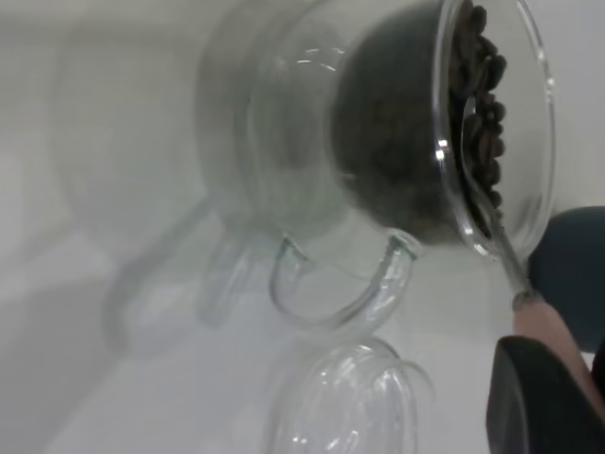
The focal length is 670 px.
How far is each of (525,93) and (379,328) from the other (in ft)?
0.38

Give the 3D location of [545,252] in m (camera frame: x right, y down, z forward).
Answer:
(0.151, 0.016, 0.418)

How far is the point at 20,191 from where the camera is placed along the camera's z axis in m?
0.17

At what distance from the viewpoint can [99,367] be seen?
0.609ft

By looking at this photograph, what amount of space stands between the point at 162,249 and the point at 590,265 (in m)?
0.29

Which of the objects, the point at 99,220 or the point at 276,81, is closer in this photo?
the point at 99,220

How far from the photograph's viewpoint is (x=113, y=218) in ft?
0.62

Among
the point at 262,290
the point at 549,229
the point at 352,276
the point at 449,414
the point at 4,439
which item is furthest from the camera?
the point at 549,229

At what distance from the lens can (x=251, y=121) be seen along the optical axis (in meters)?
0.23

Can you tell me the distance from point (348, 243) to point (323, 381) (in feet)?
0.19

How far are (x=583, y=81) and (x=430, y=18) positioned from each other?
15.51 inches

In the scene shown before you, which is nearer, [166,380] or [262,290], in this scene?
[166,380]

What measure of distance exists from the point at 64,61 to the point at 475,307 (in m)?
0.26

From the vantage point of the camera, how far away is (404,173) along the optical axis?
0.19 metres

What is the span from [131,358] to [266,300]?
0.06m

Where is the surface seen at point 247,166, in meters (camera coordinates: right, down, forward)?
(-0.019, -0.021, 0.232)

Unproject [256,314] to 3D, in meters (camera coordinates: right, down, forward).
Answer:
(-0.016, 0.031, 0.234)

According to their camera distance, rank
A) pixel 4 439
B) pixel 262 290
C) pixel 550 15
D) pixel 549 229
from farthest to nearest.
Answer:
pixel 550 15 → pixel 549 229 → pixel 262 290 → pixel 4 439

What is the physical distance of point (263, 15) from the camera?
0.796ft

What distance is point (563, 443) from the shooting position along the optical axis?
0.08 m

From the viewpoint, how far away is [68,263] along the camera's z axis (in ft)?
0.59

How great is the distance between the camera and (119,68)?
195mm

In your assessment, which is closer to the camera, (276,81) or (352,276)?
(276,81)
